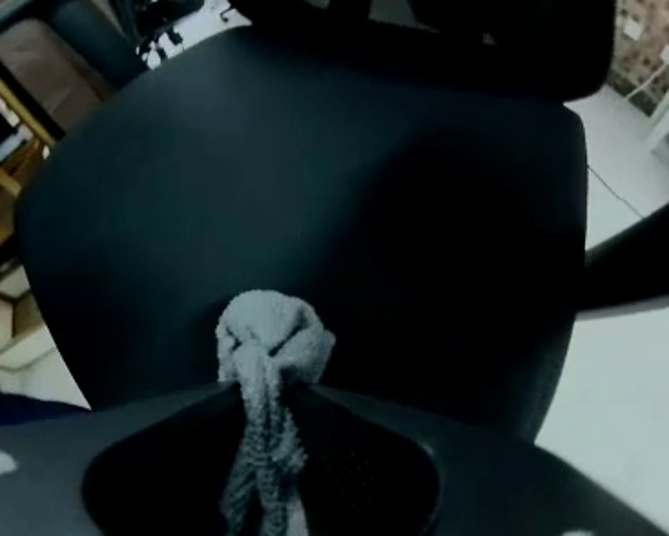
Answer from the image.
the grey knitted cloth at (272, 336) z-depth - 110 millimetres
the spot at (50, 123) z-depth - 384 millimetres
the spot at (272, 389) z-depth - 100 millimetres
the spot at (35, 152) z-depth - 379 millimetres
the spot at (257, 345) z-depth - 107 millimetres
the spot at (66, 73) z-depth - 352 millimetres
